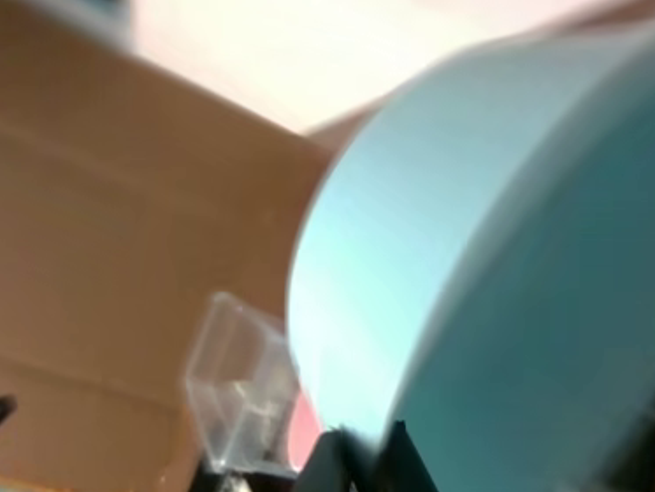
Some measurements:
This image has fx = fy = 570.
Let me know the depth of point (271, 396).
Answer: Approximately 55.3 centimetres
depth of point (211, 217)
Answer: Approximately 114.9 centimetres
Tell me the distance from the viewpoint to point (21, 308).
Answer: Approximately 105.4 centimetres
what depth is point (32, 347) at
Answer: Approximately 106.0 centimetres
Camera-to-point (125, 43) range?
Answer: Approximately 108.2 centimetres
Judge whether point (201, 218) lies more than 170 centimetres away from the camera. (Y/N)
Answer: N
What's the z-distance of point (144, 347) from the camera?
Answer: Approximately 112.0 centimetres
